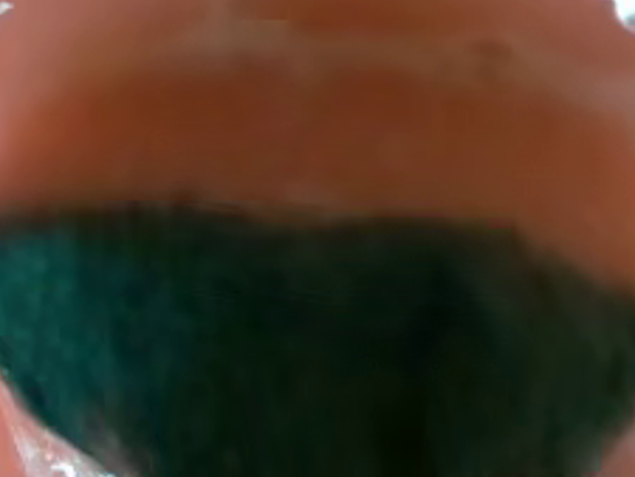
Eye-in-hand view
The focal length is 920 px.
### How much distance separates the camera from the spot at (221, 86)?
Depth: 0.076 m.

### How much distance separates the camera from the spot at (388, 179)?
Depth: 0.078 m.

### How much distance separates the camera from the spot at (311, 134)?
Depth: 0.077 m.

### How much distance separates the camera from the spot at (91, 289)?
Depth: 0.080 m.

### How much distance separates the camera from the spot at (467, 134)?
Depth: 0.077 m.

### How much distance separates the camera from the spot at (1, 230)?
Depth: 0.082 m.

